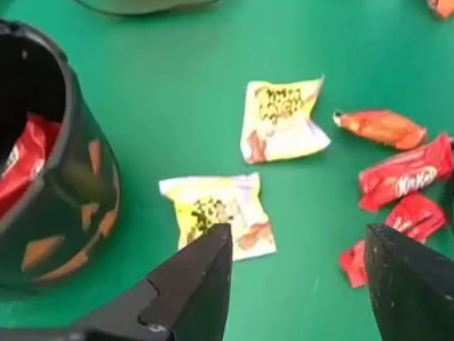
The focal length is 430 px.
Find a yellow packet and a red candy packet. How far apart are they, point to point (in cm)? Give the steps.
Yellow packet: pixel (215, 199), depth ~ 33.0 cm
Red candy packet: pixel (34, 145), depth ~ 33.2 cm
Offset in the image plane ~ 14.7 cm
Depth offset = 33.2 - 33.0 = 0.2 cm
Straight-line distance = sqrt(offset in the image plane**2 + depth offset**2) = sqrt(14.7**2 + 0.2**2) = 14.7 cm
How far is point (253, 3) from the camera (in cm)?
44.7
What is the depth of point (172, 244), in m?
0.339
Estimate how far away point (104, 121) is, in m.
0.398
